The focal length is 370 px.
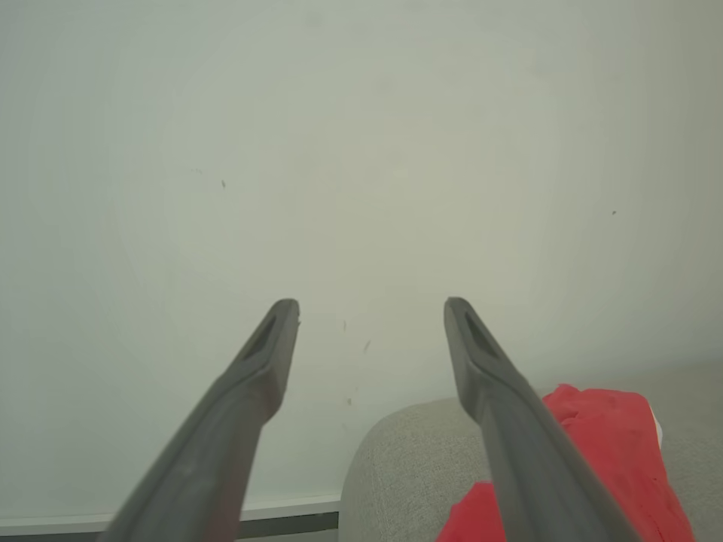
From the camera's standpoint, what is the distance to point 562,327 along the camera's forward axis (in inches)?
21.98

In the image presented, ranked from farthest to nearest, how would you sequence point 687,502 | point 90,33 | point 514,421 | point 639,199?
point 639,199
point 90,33
point 687,502
point 514,421

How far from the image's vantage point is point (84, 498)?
1.816ft

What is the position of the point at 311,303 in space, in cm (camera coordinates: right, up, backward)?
(-7.0, -4.6, -52.0)

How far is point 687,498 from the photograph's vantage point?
0.24 metres

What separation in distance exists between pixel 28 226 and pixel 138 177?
0.504 ft

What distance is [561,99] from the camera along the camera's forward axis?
0.49 meters

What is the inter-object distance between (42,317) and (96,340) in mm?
72

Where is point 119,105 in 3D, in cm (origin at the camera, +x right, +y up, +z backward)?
(-28.2, 19.2, -45.2)

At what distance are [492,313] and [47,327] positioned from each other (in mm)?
620

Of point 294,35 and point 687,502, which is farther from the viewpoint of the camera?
point 294,35

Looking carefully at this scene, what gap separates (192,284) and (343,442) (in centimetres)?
32.8

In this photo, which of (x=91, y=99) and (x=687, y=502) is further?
(x=91, y=99)

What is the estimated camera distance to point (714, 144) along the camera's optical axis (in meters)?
0.52

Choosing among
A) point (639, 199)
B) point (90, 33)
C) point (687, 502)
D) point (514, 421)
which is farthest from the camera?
point (639, 199)

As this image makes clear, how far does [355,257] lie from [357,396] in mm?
216

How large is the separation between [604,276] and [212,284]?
57.6cm

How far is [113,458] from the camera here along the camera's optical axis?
21.40 inches

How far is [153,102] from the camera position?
45.4 centimetres

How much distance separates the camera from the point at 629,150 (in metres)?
0.51

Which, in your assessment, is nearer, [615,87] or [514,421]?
[514,421]

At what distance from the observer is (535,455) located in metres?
0.06

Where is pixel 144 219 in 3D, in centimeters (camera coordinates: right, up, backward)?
(-27.2, 6.4, -48.1)
